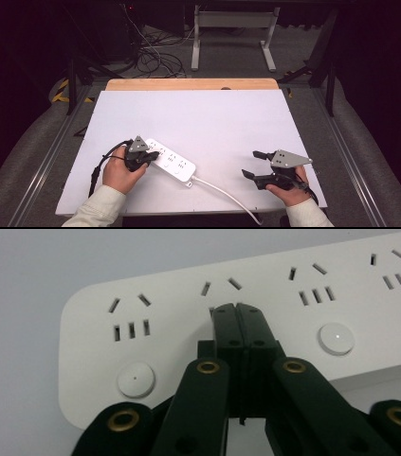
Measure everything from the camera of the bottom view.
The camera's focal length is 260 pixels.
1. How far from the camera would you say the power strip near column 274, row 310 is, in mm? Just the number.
113
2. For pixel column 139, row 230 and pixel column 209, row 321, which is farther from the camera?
pixel column 139, row 230
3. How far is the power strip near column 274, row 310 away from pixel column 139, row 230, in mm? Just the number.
120
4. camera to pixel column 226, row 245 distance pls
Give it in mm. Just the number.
171
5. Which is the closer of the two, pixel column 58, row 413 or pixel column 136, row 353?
pixel column 136, row 353
